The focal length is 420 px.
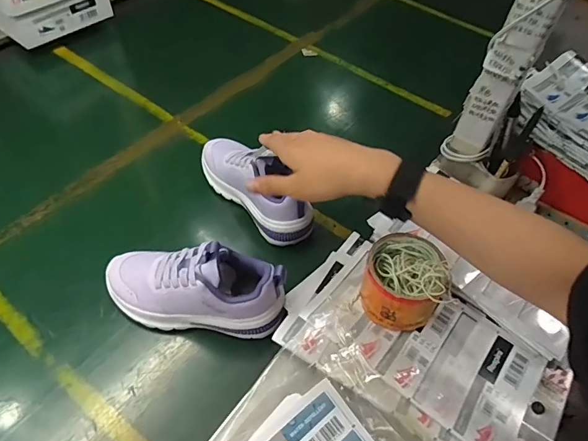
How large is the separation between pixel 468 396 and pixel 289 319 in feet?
0.649

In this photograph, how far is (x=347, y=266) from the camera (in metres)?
0.512

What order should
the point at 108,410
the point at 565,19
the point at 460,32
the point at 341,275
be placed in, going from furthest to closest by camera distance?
the point at 565,19 → the point at 460,32 → the point at 341,275 → the point at 108,410

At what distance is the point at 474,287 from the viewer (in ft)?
1.578

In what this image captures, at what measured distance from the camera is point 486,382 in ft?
1.431

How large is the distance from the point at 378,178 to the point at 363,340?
0.178 meters

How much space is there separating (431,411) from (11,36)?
90.9 cm

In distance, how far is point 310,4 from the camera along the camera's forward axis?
1.849m

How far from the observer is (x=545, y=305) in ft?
1.138

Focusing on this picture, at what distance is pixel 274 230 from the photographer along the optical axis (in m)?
0.545

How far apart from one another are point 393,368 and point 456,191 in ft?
0.642

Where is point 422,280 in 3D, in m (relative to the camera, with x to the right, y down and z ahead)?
(0.133, 0.062, 0.431)

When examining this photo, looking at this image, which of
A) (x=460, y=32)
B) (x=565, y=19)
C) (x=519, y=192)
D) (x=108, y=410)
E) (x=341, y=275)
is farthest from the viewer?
(x=565, y=19)

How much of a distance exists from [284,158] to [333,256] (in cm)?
14.9

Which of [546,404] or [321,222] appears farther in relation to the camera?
[321,222]

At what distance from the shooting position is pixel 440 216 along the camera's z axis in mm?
358

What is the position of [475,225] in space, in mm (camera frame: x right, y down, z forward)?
(147, 4, 336)

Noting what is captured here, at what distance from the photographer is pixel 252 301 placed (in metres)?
0.439

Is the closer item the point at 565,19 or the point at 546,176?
the point at 546,176

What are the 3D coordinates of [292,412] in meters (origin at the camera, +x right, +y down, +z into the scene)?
(-0.001, 0.182, 0.399)

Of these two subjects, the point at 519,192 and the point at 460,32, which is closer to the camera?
the point at 519,192

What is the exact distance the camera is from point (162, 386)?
44.8 centimetres

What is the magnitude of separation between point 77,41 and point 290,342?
784 mm
